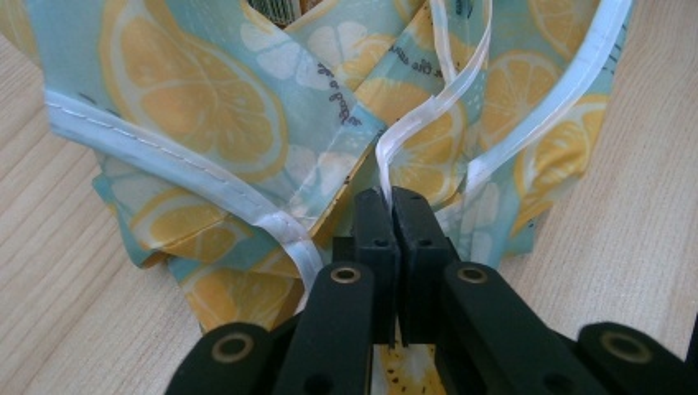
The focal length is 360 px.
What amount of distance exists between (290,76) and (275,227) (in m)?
0.047

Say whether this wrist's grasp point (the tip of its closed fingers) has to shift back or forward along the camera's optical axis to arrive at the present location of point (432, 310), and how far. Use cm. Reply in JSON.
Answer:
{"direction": "back", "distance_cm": 3.5}

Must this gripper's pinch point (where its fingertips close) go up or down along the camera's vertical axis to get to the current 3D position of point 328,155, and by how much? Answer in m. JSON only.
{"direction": "up", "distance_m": 0.021}

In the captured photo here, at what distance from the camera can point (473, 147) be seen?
0.118 metres

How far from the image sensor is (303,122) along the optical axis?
0.409ft

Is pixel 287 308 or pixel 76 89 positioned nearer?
pixel 76 89

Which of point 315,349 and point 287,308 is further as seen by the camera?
point 287,308

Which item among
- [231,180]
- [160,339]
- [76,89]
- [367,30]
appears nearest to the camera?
[76,89]

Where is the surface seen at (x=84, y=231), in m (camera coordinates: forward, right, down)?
(0.134, -0.100, 0.013)

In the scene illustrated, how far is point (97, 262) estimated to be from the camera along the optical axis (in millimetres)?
130

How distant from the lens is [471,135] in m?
0.118

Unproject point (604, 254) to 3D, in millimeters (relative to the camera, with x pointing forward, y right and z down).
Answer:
(134, 97, 21)

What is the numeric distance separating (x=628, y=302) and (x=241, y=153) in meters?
0.147

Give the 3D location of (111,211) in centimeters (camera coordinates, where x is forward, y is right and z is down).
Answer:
(13.5, -9.1, 0.5)

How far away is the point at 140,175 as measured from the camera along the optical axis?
0.273ft

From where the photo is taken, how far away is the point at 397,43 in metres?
0.140

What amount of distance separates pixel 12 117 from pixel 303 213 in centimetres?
14.2

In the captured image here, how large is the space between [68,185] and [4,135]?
3.8cm

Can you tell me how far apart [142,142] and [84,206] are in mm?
78

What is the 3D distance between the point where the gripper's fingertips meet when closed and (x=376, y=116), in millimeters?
35

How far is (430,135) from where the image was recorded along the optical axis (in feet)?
0.368

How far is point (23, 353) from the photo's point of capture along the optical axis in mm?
120

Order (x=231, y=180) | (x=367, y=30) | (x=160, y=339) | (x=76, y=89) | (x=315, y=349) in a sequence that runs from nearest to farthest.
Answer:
(x=315, y=349) < (x=76, y=89) < (x=231, y=180) < (x=160, y=339) < (x=367, y=30)

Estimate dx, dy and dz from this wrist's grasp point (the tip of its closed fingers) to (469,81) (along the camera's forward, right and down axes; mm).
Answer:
(8, 32, -47)

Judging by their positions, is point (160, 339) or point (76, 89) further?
point (160, 339)

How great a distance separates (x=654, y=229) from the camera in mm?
137

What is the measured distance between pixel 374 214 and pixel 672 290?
0.122 m
